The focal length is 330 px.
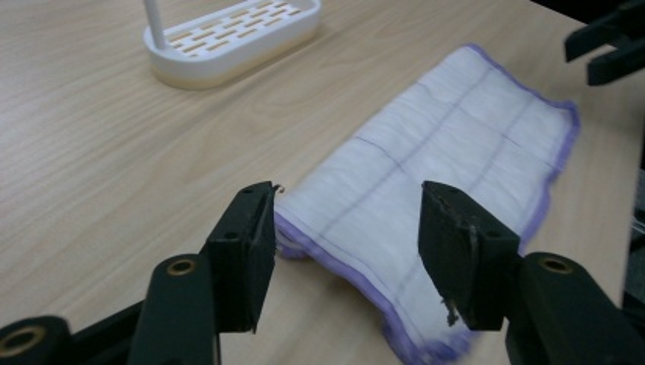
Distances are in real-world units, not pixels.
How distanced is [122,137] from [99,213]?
0.06 metres

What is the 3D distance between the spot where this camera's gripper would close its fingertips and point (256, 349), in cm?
8.6

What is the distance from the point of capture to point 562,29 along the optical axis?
41.7 centimetres

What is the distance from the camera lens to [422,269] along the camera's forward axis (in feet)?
0.61

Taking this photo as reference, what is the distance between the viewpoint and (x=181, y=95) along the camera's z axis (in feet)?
0.79

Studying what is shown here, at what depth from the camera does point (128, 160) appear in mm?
200

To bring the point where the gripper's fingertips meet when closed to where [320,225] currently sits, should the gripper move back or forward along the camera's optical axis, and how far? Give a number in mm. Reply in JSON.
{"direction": "forward", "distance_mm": 74}

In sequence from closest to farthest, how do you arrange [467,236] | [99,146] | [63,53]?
[467,236], [99,146], [63,53]

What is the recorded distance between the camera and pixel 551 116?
29.1cm

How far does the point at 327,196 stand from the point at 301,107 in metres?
0.09

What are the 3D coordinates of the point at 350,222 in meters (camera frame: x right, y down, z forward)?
(0.016, 0.024, 0.195)

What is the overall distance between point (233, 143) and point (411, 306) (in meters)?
0.15

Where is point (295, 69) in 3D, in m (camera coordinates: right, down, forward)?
(-0.023, -0.097, 0.281)

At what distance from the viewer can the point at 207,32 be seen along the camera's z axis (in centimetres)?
27.4

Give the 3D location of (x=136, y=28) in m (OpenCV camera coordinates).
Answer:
(-0.161, -0.133, 0.282)

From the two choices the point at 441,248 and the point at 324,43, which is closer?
the point at 441,248

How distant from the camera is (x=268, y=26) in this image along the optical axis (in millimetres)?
293

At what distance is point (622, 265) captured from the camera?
210 millimetres

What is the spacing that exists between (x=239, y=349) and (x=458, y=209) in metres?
0.12

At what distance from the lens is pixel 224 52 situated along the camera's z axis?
0.24 metres

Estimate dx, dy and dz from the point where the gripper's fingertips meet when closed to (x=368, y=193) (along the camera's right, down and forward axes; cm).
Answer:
(2.0, 0.0, 9.7)

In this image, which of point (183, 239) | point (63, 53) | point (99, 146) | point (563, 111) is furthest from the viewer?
point (563, 111)

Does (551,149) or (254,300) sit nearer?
(254,300)

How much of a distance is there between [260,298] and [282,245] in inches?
3.86

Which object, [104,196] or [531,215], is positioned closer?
[104,196]

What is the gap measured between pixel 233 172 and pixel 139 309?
145mm

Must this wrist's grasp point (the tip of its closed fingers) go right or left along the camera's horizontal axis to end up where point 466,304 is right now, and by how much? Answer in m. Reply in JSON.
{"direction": "right", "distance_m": 0.023}
